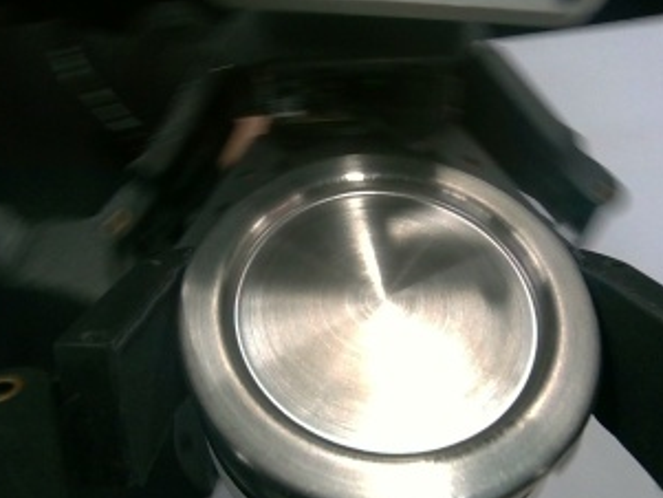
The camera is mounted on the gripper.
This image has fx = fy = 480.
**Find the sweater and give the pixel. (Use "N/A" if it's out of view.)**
N/A

